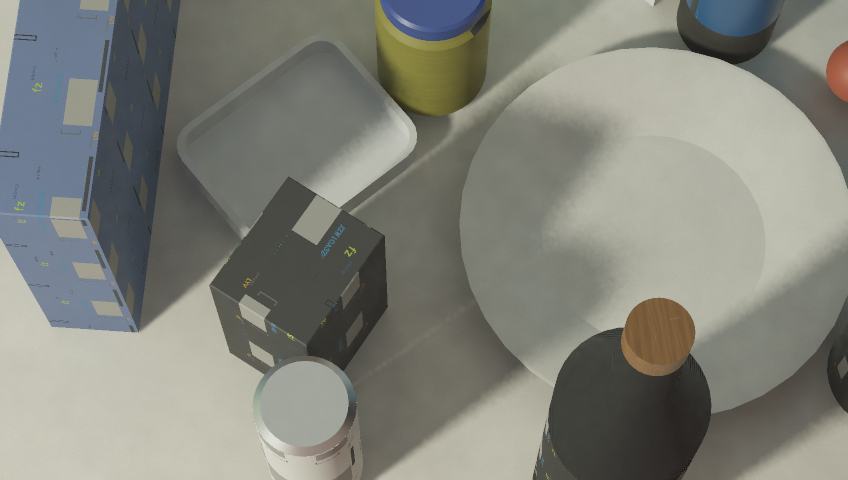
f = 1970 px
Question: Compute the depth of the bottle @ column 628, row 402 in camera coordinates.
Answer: 0.894 metres.

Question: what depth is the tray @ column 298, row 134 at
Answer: 1.193 metres.

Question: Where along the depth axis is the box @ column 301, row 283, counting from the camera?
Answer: 1.033 metres.

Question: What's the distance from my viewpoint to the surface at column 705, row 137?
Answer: 1.190 metres.

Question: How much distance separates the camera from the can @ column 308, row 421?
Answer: 0.997 metres.

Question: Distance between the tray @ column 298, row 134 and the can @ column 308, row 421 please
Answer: 0.251 metres.

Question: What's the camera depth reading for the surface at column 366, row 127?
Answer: 1.194 metres.

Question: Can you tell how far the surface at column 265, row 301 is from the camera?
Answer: 1.029 metres.

